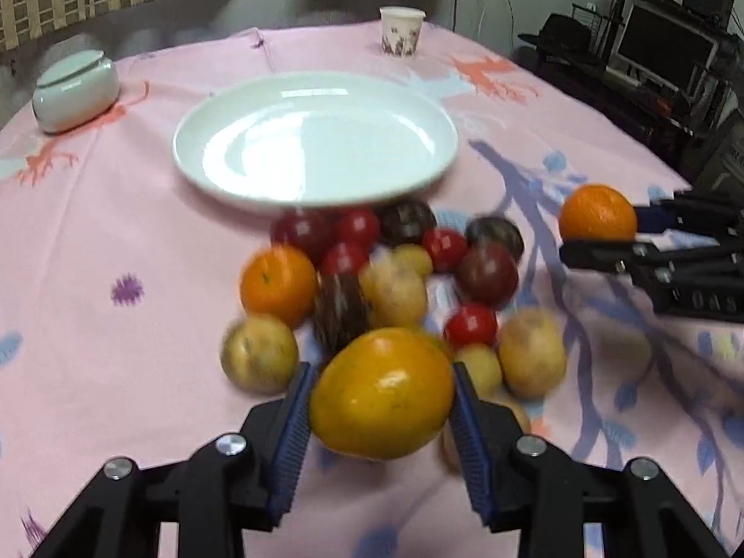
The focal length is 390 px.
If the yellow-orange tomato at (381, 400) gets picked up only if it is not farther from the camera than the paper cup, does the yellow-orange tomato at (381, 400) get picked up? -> yes
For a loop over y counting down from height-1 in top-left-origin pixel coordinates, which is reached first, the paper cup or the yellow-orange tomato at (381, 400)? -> the yellow-orange tomato
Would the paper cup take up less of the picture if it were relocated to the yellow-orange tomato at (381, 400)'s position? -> no
